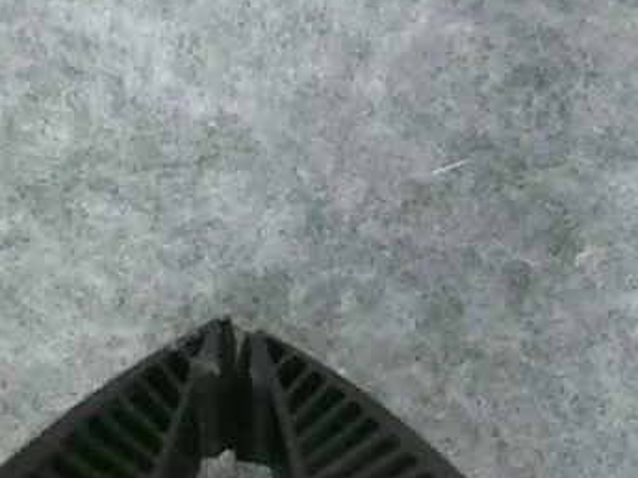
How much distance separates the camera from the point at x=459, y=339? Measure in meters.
0.154m.
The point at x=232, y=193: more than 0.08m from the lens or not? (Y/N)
Y.
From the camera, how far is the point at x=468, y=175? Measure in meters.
0.158m.
